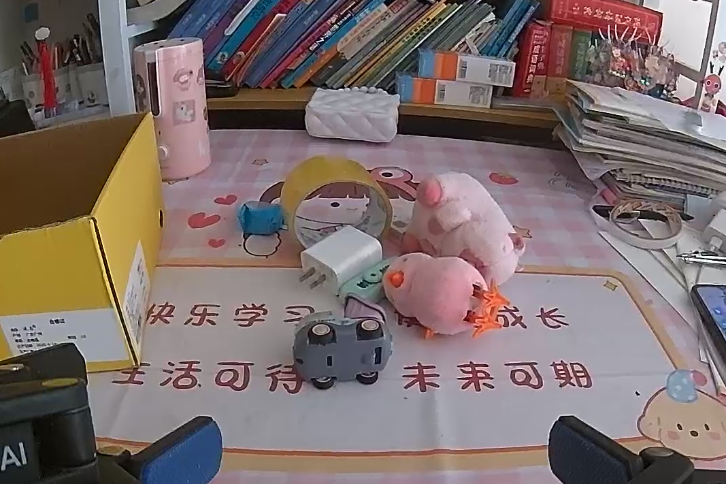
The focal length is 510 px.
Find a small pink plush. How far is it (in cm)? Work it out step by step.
Pixel: (456, 215)
Edges: (414, 205), (523, 245)
Span in pixels = √((523 − 414)² + (245 − 205)²) = 116 px
Actual span ≈ 9.6 cm
Depth = focal length × actual span / span in pixels = 510 × 9.6 / 116 = 42.2 cm
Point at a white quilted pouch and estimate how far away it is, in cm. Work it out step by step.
Pixel: (350, 114)
Edges: (305, 109), (397, 117)
Span in pixels = √((397 − 305)² + (117 − 109)²) = 92 px
Actual span ≈ 12.3 cm
Depth = focal length × actual span / span in pixels = 510 × 12.3 / 92 = 68.2 cm
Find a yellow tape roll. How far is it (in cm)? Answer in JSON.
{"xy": [316, 172], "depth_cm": 40.0}
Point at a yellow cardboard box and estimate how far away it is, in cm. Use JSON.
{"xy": [25, 243], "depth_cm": 24.2}
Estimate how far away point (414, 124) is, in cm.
74.1
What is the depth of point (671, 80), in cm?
70.8
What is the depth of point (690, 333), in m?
0.39
